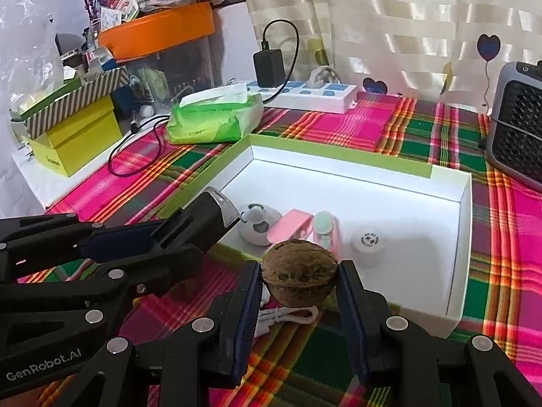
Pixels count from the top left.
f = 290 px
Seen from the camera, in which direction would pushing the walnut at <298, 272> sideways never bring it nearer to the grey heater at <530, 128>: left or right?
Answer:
left
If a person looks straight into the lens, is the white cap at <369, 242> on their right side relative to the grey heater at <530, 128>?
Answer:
yes
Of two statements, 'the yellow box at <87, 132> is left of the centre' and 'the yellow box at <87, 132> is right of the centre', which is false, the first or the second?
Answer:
the second
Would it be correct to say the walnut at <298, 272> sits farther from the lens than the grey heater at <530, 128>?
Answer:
no
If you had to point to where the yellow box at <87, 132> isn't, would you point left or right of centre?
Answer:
right
